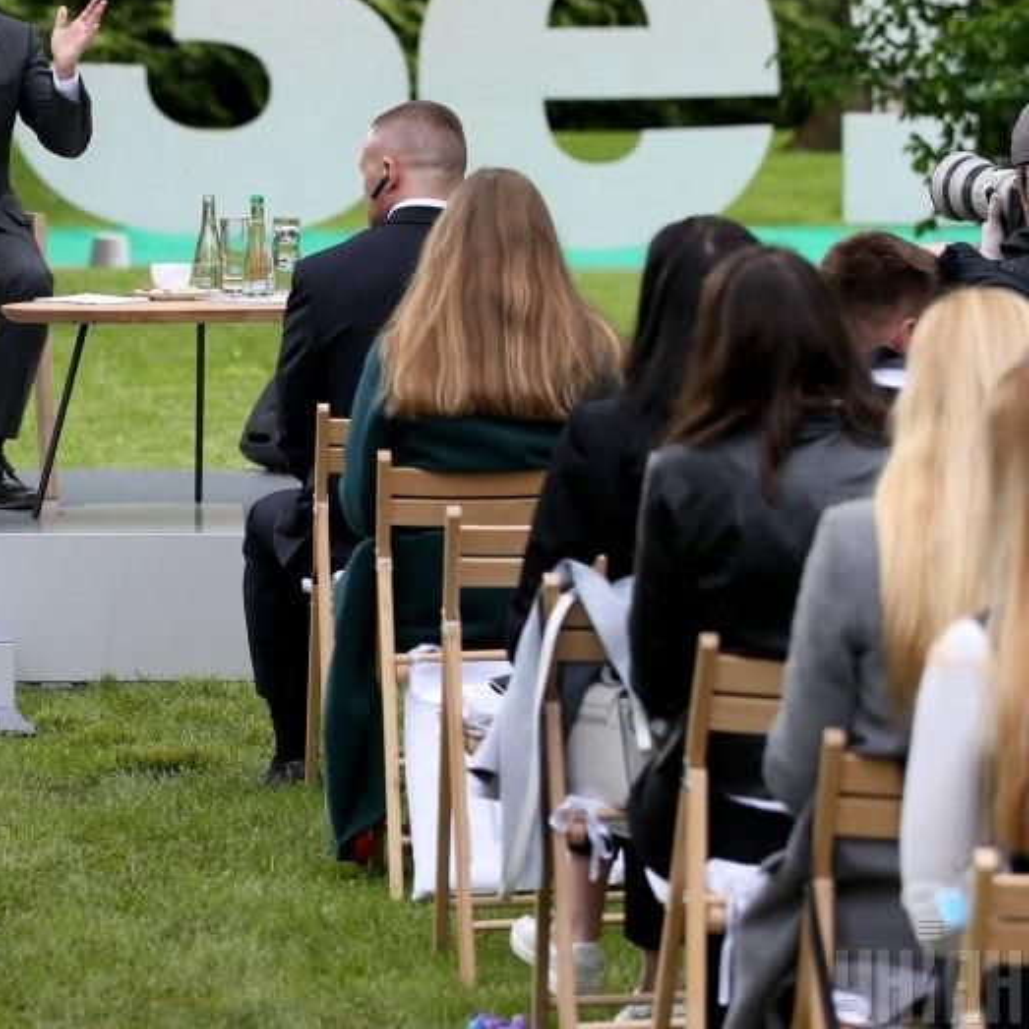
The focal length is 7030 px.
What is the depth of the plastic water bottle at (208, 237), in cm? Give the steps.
Edge pixels: (206, 195), (206, 291)
Actual size ≈ 23.3 cm
Size in pixels = 291 - 195 = 96 px
Depth = focal length · actual size / size in pixels = 7030 · 23.3 / 96 = 1706.2 cm
